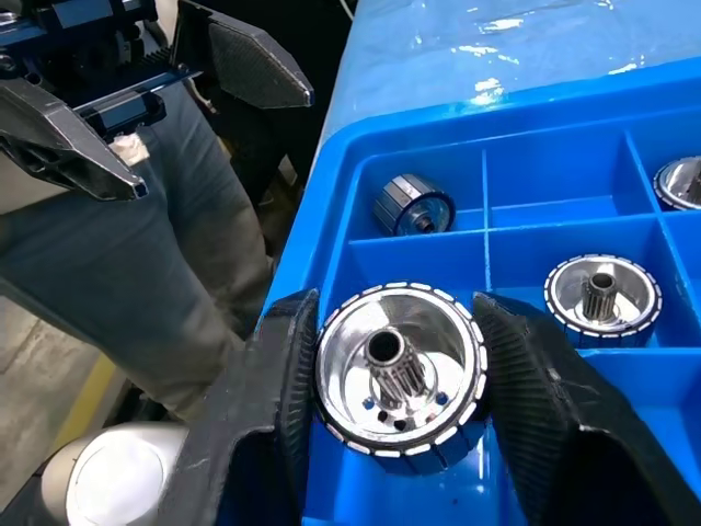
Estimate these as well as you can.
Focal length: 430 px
Between pixel 608,30 and pixel 629,247, the greater distance from the camera belongs to pixel 608,30.
The distance between the lens and pixel 518,106 is 172 mm.
The distance of pixel 518,106 from pixel 394,335 is about 132 mm.
From the viewpoint of this photo, pixel 68,503 is 289 mm away.
Pixel 483,356 sits 82 mm from the camera.
